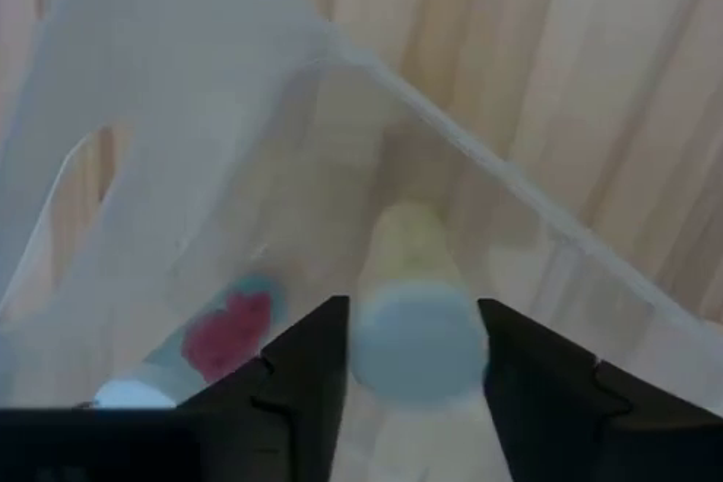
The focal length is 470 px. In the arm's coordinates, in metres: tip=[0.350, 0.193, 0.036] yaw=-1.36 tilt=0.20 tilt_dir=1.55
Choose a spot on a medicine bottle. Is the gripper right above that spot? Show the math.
Medicine bottle: pixel (412, 289)
Where the gripper would land: (422, 324)
Gap right in the picture ≈ 0.000 m
Gap up in the picture ≈ 0.016 m
Picture right, in the arm's axes = (cos(yaw), sin(yaw)) = (cos(-1.36), sin(-1.36)) = (0.209, -0.978)
Picture up, in the arm's axes = (-sin(yaw), cos(yaw)) = (0.978, 0.209)
Move = gap right × picture right + gap up × picture up = 0.000 × (0.209, -0.978) + 0.016 × (0.978, 0.209) = (0.016, 0.003) m
New position = tip + move = (0.350, 0.193) + (0.016, 0.003) = (0.366, 0.196) m
Length of the move = √(0.016² + 0.003²) = 0.016 m
Lined up (within 0.02 m)? 0.016 < 0.02, so yes
